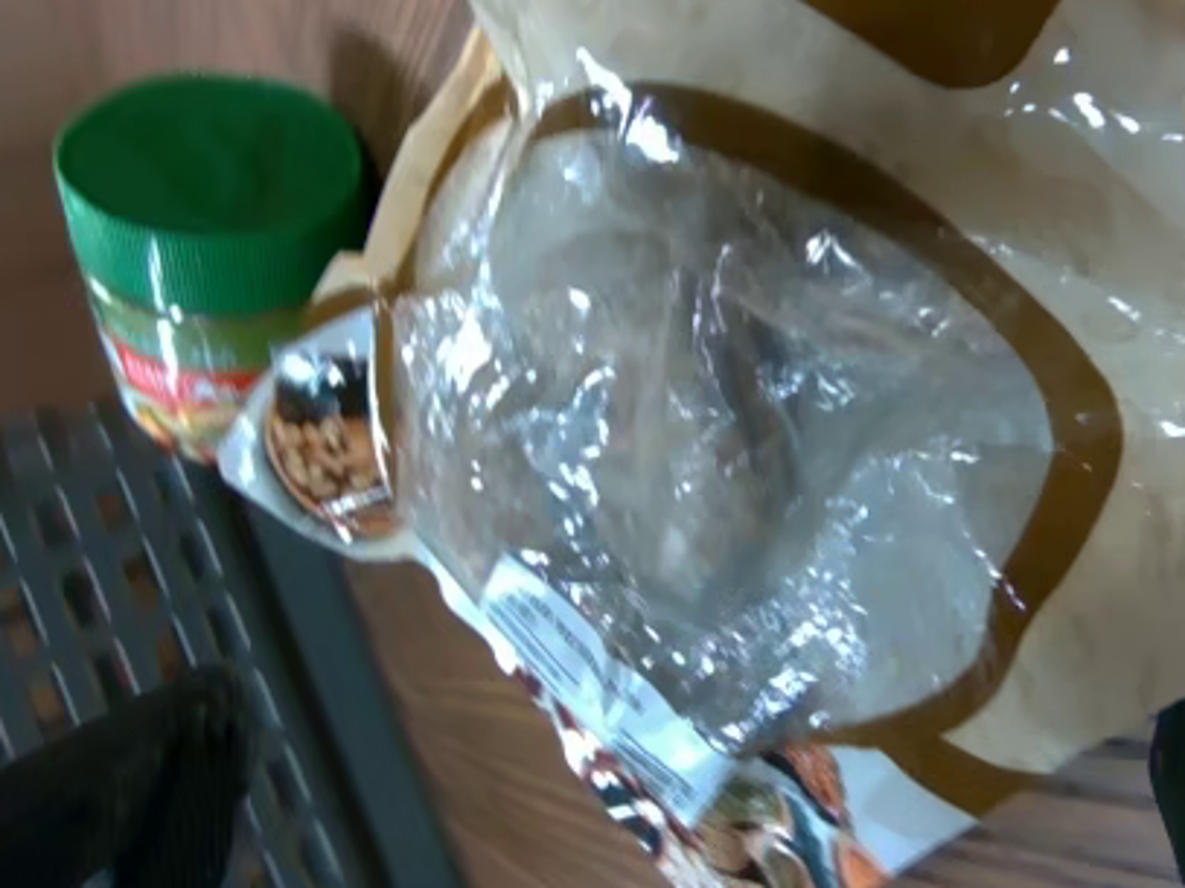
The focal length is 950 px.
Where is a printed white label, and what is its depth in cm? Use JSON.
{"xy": [595, 685], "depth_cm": 14.8}
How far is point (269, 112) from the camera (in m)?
0.23
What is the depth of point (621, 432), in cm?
11.9
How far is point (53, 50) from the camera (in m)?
0.72
